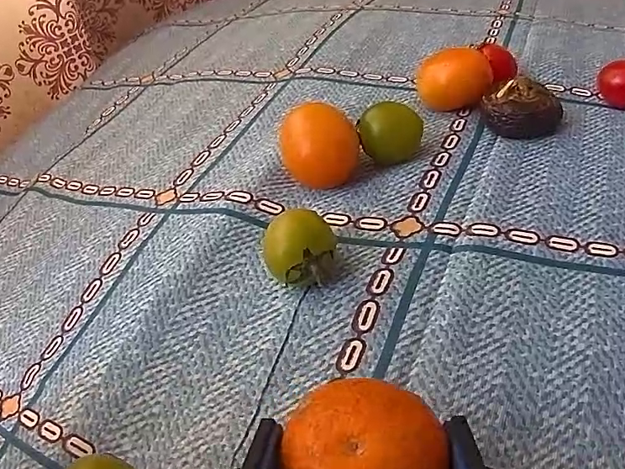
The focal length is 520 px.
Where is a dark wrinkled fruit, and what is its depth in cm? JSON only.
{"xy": [524, 108], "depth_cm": 22.7}
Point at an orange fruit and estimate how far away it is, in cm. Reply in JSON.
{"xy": [318, 145], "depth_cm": 21.7}
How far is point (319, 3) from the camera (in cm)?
40.8
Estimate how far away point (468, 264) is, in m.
0.188
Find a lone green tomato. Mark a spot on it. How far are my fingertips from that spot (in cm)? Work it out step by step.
Where the fingertips would meet: pixel (368, 442), depth ≈ 12.9 cm
Lone green tomato: pixel (297, 246), depth ≈ 18.1 cm
Forward = object depth - fingertip depth = 18.1 - 12.9 = 5.2 cm
Right of the fingertips ≈ -2.4 cm
Down from the fingertips ≈ -5.5 cm
Straight-line distance = √(forward² + right² + down²) = √(5.2² + (-2.4)² + (-5.5)²) = 7.9 cm
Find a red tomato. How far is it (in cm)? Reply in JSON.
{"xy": [621, 82], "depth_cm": 23.6}
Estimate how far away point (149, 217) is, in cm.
23.8
